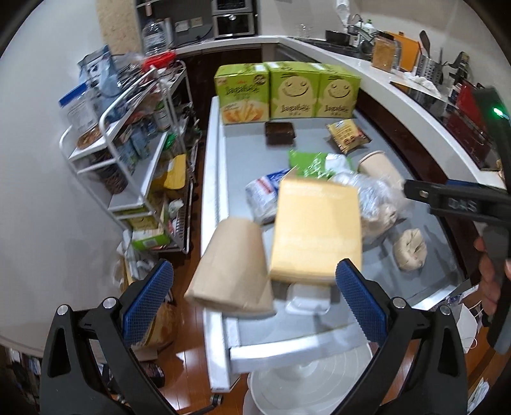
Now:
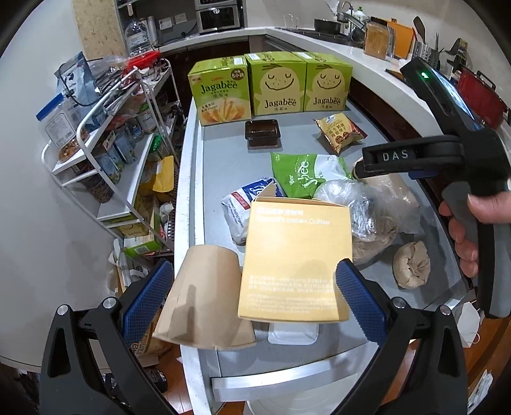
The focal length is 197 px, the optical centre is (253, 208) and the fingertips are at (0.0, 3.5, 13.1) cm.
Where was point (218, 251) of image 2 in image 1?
[247, 224]
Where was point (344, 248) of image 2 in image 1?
[353, 226]
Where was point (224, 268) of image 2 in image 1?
[252, 238]
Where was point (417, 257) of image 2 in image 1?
[415, 242]
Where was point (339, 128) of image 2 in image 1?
[347, 132]
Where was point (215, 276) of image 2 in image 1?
[245, 244]
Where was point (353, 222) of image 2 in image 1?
[360, 204]
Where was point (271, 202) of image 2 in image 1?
[296, 180]
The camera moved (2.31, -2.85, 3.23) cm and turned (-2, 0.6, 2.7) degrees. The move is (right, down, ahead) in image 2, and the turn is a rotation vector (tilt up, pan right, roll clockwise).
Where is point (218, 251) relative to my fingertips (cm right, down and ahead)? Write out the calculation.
Match in image 1: (247, 224)
Lens distortion: small
Without the rotation = (247, 224) rotated by (2, -0.6, -2.7) degrees = (246, 217)
Parallax in y = 217 - 251 = -34 px
Pixels from centre = 217 - 208 = 9 px
Depth = (focal length * move down - pixels from centre * move ahead) / parallax = (197 * (-2.85) - 9 * 3.23) / (-34) = (-561.45 - 29.07) / (-34) = -590.52 / (-34) = 17.4 cm
Right of the camera = (x - centre x) * depth / focal length = (218 - 253) * 17.4 / 197 = -3.1 cm
Down from the camera = (y - centre y) * depth / focal length = (251 - 208) * 17.4 / 197 = 3.8 cm
From the fingertips = (right, down, depth) - fingertips = (-3.1, 3.8, 17.4) - (0.0, 3.5, 13.1) = (-3.1, 0.3, 4.3) cm
If I closed now, would that point be between the fingertips? no
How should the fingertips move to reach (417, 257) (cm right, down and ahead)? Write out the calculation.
Match in image 1: (415, 242)
Lens distortion: too large to triangulate
Depth: about 16.3 cm
Right of the camera: about 19.0 cm
Down from the camera: about 5.7 cm
From the fingertips = (right, down, depth) - fingertips = (19.0, 5.7, 16.3) - (0.0, 3.5, 13.1) = (19.0, 2.2, 3.2) cm
If I closed now, would that point be between the fingertips? no
